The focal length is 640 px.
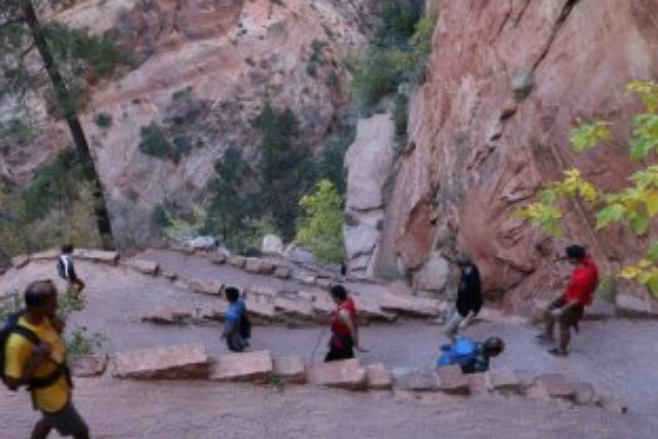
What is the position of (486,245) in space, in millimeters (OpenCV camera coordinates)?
(2852, 485, 12640)

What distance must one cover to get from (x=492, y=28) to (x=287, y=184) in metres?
20.4

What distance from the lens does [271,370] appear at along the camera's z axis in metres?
6.30

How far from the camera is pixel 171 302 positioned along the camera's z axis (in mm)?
11070

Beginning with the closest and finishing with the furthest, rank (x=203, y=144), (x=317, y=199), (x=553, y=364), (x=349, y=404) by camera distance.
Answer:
1. (x=349, y=404)
2. (x=553, y=364)
3. (x=317, y=199)
4. (x=203, y=144)

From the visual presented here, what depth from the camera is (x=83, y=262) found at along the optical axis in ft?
41.0

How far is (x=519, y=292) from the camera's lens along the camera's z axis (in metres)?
11.9

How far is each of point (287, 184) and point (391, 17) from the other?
675 inches

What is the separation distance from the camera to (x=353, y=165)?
26495 millimetres

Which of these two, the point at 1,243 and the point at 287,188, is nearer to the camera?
the point at 1,243

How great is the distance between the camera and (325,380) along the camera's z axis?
6.40 m

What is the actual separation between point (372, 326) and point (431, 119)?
8176 millimetres

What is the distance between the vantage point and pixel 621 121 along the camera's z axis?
387 inches

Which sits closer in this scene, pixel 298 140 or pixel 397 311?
pixel 397 311

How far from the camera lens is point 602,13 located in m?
10.2

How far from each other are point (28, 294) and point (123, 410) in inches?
83.6

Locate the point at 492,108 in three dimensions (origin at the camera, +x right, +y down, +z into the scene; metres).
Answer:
(3.13, -2.20, 13.27)

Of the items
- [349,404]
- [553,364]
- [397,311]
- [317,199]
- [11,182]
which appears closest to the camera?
[349,404]

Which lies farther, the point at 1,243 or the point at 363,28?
the point at 363,28

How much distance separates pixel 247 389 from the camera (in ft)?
20.2

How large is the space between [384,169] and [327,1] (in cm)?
2276

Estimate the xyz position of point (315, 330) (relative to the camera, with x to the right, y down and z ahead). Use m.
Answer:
(-0.27, 1.78, 10.42)

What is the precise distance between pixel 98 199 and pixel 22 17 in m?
4.40
